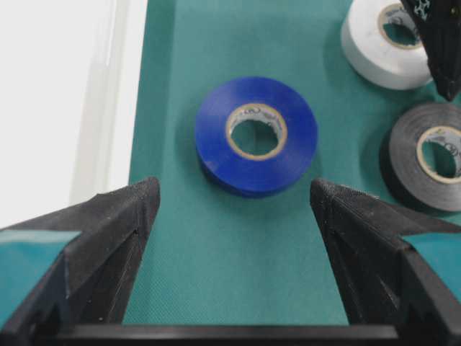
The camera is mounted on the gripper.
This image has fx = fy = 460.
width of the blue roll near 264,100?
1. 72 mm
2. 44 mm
1
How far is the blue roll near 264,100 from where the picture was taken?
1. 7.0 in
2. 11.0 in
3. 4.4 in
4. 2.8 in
2
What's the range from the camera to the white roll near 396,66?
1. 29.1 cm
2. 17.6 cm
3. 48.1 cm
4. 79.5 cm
1
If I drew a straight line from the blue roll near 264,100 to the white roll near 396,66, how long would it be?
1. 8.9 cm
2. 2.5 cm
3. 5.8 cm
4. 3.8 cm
1
